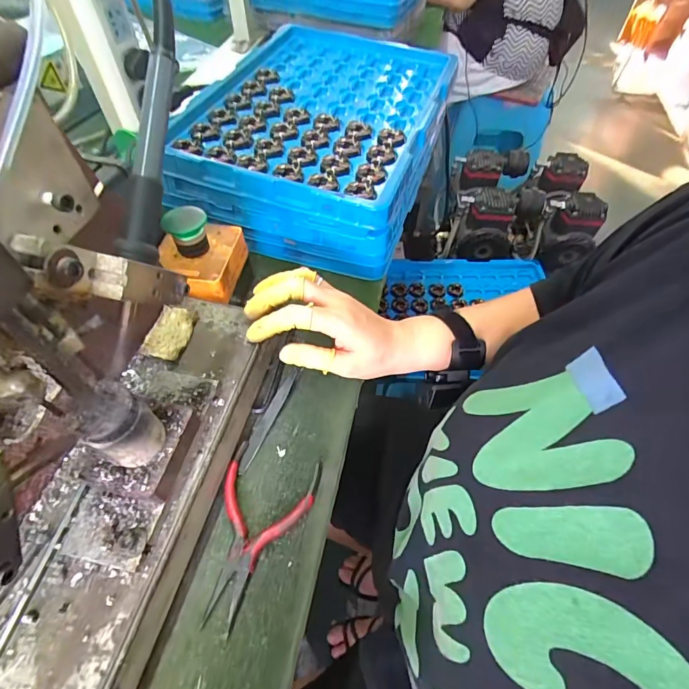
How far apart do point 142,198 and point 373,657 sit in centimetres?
40.5

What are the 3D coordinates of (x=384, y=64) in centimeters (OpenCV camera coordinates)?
(5.6, -39.5, 56.5)

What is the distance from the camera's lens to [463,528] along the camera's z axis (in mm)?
234

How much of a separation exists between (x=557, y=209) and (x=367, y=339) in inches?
29.59

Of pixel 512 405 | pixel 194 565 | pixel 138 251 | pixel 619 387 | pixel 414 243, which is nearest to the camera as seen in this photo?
pixel 619 387

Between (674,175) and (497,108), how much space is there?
4.391 feet

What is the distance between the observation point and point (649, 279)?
20.2 cm

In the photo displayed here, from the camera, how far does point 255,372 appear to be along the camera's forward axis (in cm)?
33.7

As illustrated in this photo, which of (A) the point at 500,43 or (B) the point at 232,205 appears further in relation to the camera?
(A) the point at 500,43

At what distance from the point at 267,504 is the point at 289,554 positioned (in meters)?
0.040

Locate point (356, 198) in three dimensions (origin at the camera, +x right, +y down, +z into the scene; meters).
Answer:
(0.011, -0.136, 0.375)

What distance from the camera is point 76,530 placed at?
0.246 meters

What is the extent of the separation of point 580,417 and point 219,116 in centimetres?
49.1

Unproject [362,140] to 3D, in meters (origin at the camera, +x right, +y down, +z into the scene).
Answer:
(0.021, -0.231, 0.455)

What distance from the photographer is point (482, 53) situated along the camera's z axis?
46.11 inches

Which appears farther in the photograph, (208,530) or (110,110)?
(110,110)

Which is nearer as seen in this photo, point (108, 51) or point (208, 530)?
point (208, 530)

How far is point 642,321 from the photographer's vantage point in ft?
0.629

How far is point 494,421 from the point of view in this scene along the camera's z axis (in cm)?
24.3

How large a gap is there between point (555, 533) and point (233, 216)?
1.320 ft

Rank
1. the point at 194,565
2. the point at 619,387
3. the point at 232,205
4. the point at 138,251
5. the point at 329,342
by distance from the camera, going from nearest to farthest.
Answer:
1. the point at 619,387
2. the point at 138,251
3. the point at 194,565
4. the point at 329,342
5. the point at 232,205

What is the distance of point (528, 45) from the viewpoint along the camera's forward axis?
1.158 meters

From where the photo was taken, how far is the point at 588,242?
894 millimetres
